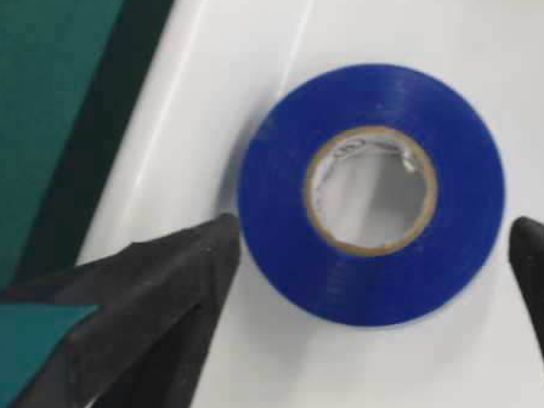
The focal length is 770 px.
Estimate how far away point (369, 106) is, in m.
0.220
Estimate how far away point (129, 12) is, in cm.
25.4
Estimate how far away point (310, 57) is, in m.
0.244
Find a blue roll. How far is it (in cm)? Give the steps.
Position in the image: (378, 287)
Endpoints: (277, 289), (465, 101)
Span in pixels = √((465 - 277)² + (289 - 101)²) = 266 px
True span ≈ 7.4 cm
Distance from the camera = focal length · true span / span in pixels = 770 · 7.4 / 266 = 21.4 cm
